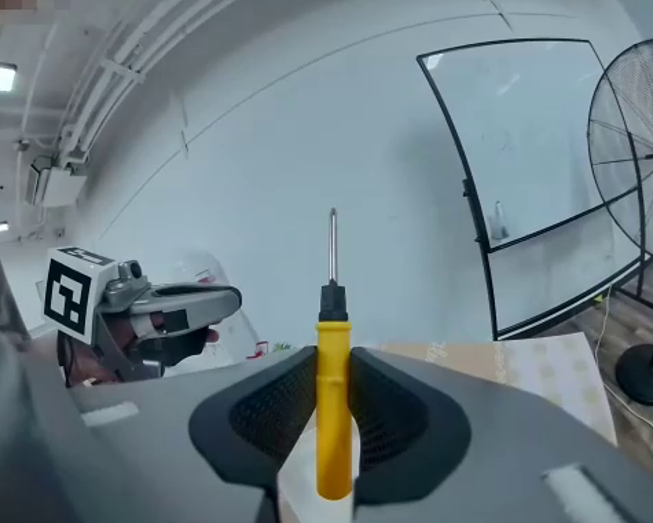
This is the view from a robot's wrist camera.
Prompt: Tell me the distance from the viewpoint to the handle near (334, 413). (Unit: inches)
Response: about 3.7 in

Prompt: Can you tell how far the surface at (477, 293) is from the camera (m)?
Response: about 1.016 m

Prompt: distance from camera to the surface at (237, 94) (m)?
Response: about 1.119 m

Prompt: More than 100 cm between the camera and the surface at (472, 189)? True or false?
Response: false

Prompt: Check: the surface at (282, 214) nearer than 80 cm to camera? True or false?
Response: false

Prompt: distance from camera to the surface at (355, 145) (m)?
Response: about 1.020 m

